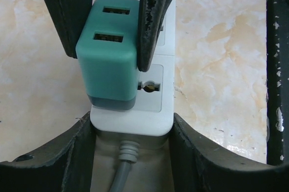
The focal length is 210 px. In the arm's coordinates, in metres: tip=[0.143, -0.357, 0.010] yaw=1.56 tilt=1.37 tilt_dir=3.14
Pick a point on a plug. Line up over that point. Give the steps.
Plug: pixel (109, 65)
Going straight down, the gripper lands at: (132, 117)
Offset right in the image ~ -0.006 m
Offset up in the image ~ -0.004 m
Image right, in the arm's axes = (cos(yaw), sin(yaw)) = (cos(1.56), sin(1.56)) = (0.011, 1.000)
Image up, in the arm's axes = (-sin(yaw), cos(yaw)) = (-1.000, 0.011)
Move = offset right * image right + offset up * image up = -0.006 * (0.011, 1.000) + (-0.004) * (-1.000, 0.011) = (0.004, -0.006) m
New position = tip + move = (0.143, -0.357) + (0.004, -0.006) = (0.147, -0.363) m
Distance to move = sqrt(0.004**2 + (-0.006)**2) = 0.007 m
Lined up before the move (within 0.02 m)? 0.007 < 0.02, so yes
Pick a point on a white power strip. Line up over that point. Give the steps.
White power strip: pixel (152, 114)
Going straight down, the gripper lands at: (132, 117)
Offset right in the image ~ 0.012 m
Offset up in the image ~ -0.009 m
Image right, in the arm's axes = (cos(yaw), sin(yaw)) = (cos(1.56), sin(1.56)) = (0.011, 1.000)
Image up, in the arm's axes = (-sin(yaw), cos(yaw)) = (-1.000, 0.011)
Move = offset right * image right + offset up * image up = 0.012 * (0.011, 1.000) + (-0.009) * (-1.000, 0.011) = (0.009, 0.012) m
New position = tip + move = (0.143, -0.357) + (0.009, 0.012) = (0.152, -0.345) m
Distance to move = sqrt(0.009**2 + 0.012**2) = 0.015 m
Lined up before the move (within 0.02 m)? 0.015 < 0.02, so yes
